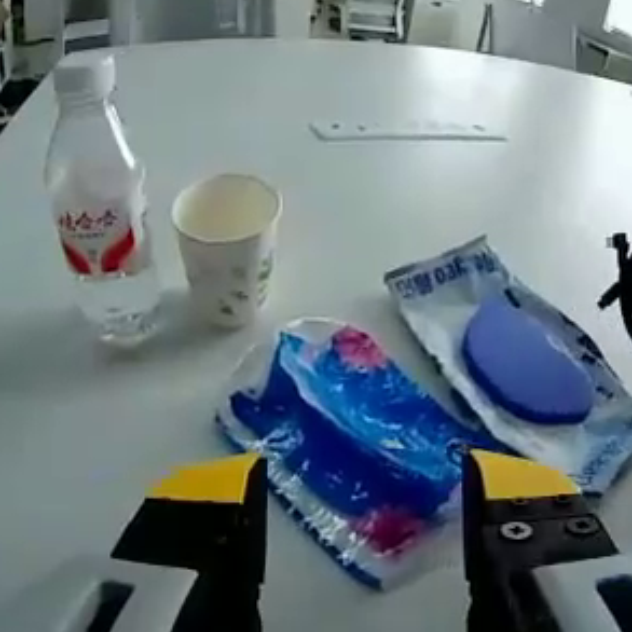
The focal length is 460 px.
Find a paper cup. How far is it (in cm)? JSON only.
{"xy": [225, 214], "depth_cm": 29.2}
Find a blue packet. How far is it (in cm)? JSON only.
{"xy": [359, 445], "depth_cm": 21.3}
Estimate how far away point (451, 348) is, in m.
0.30
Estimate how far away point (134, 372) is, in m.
0.25
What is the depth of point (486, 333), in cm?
30.8
